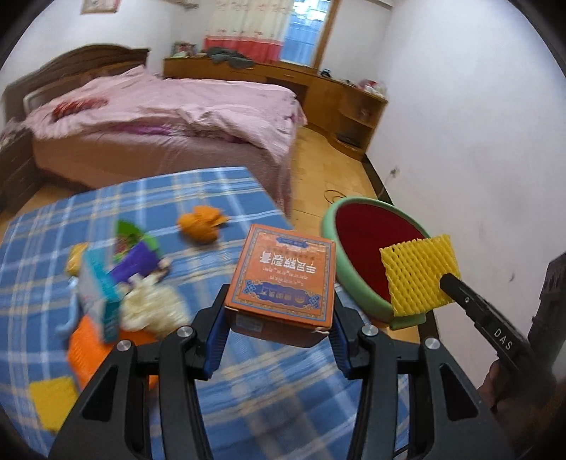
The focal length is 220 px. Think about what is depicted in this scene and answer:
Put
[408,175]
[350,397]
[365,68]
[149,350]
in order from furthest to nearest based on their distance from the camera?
[365,68]
[408,175]
[350,397]
[149,350]

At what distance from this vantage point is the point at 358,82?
2518 mm

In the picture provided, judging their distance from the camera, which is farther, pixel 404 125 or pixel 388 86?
pixel 388 86

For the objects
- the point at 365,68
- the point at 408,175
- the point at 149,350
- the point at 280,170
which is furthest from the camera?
the point at 365,68

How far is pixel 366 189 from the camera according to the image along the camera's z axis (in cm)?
183.9

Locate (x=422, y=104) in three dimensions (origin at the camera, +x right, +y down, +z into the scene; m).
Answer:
(1.077, -0.977, 1.169)

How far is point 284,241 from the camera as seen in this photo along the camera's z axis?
10.1cm

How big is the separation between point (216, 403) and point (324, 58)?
3662 millimetres

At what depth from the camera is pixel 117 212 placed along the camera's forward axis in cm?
27.0

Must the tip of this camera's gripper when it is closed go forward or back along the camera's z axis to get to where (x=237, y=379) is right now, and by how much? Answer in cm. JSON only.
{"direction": "forward", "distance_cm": 3.3}

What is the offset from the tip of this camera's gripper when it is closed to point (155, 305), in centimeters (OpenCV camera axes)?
(-10.9, 2.8, 3.1)

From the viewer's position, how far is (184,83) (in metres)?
1.512

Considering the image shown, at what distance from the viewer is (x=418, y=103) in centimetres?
122.9

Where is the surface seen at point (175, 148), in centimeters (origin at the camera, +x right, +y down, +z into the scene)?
(-40.8, -33.5, 73.5)

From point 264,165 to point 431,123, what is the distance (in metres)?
1.236

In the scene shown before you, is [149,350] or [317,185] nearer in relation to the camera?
[149,350]

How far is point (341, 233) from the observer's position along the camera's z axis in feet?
1.358

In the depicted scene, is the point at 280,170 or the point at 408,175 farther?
the point at 408,175

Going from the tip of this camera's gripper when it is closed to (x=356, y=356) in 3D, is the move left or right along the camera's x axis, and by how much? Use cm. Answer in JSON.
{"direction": "right", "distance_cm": 2.7}

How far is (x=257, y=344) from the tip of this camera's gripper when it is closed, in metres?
0.100

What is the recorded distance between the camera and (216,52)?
2.239 meters

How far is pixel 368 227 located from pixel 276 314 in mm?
397

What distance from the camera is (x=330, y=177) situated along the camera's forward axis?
1.821 metres

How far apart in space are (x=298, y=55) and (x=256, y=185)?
3.472m

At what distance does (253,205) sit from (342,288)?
0.190 metres

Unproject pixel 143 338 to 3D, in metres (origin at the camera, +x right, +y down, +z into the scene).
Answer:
(-0.125, 0.095, 0.153)

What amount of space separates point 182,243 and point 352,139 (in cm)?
267.0
